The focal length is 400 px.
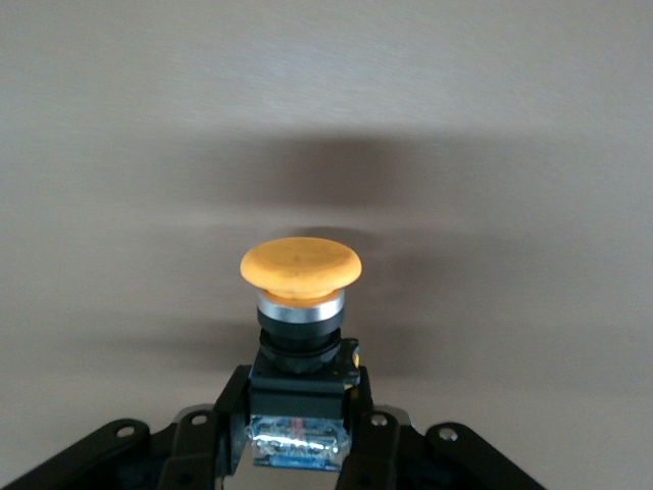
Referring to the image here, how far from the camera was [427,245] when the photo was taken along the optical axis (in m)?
0.177

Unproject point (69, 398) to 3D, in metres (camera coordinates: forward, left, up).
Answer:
(0.209, 0.139, -0.081)

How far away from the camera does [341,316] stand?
138mm

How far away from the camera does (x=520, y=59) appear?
0.508ft

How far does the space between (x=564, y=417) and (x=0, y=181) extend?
0.964 ft

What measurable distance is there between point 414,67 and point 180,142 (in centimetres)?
10.3

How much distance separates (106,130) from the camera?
0.170 m

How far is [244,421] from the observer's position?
141 mm

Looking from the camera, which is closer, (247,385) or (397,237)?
(247,385)

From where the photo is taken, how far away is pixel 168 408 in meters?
0.208

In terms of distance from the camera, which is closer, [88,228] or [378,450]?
[378,450]

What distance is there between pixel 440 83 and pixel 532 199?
0.208 feet

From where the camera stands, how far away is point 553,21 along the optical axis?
0.151 m

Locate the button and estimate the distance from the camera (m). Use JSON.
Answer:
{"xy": [301, 307], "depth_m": 0.127}

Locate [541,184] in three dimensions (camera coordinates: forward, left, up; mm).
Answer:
(168, -91, 27)

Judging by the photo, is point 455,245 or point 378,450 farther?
point 455,245

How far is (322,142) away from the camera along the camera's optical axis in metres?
0.167

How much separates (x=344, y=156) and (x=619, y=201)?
120 mm
